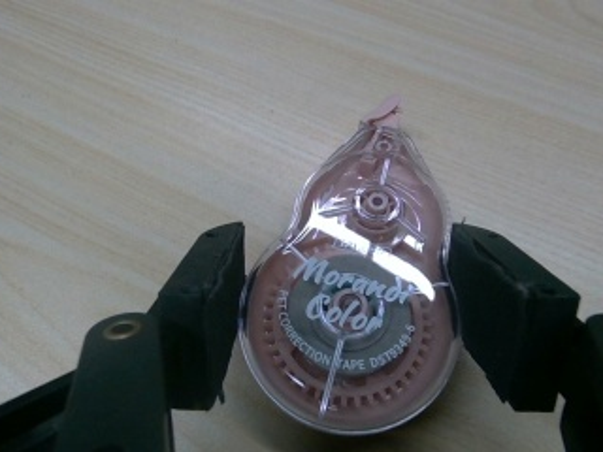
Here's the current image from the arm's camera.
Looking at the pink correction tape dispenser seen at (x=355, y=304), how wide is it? 4.2 cm
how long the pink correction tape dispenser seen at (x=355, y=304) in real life 6.0 cm
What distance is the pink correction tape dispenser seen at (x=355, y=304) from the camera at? 7.9 cm
